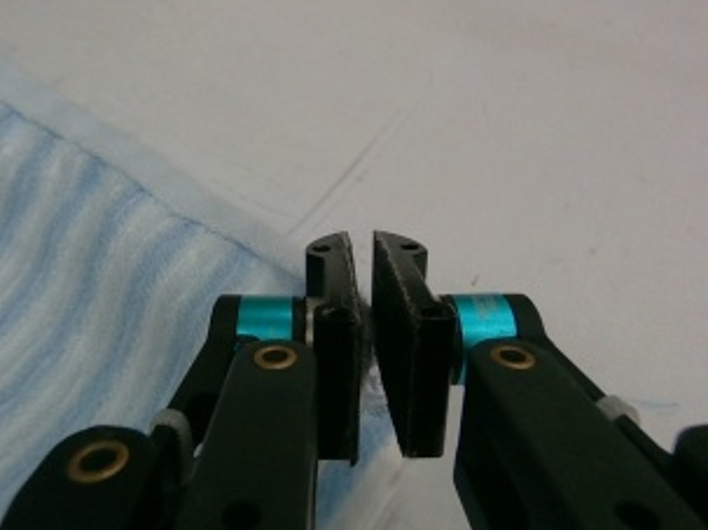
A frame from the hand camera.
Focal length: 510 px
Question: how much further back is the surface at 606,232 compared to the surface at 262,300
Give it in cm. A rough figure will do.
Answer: My estimate is 9 cm.

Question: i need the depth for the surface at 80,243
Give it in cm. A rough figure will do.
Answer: Its depth is about 16 cm.

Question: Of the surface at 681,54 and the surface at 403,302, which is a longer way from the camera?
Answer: The surface at 681,54 sits farther back.

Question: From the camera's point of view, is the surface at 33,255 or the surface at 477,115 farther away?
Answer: The surface at 477,115 is the more distant one.

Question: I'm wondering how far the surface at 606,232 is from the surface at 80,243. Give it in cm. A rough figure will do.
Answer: 17 cm or so.

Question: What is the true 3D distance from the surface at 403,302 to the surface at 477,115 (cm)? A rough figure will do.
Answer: About 14 cm apart.

